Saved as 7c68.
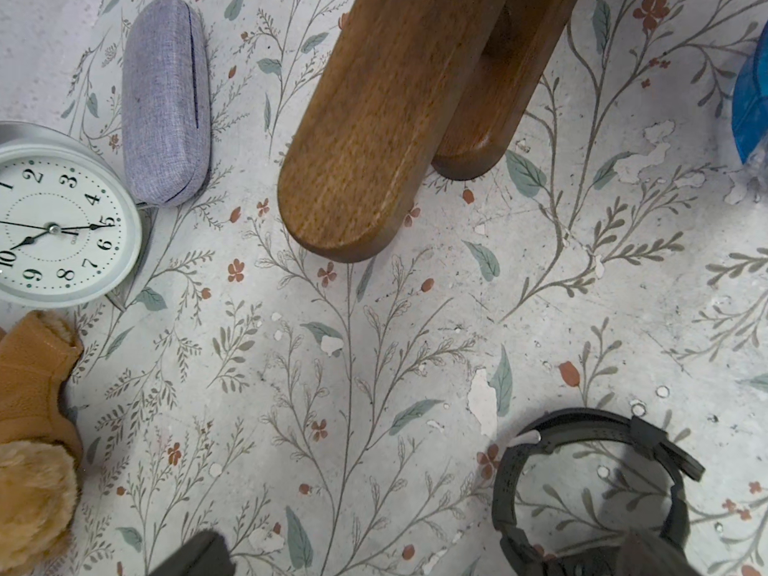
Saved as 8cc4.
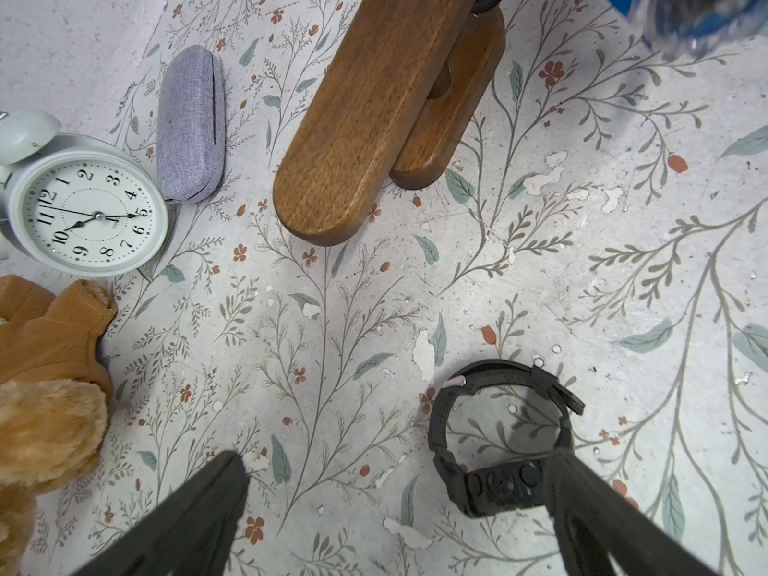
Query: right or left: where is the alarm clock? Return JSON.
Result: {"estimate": "left"}
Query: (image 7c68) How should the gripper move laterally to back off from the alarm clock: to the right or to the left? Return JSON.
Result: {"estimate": "right"}
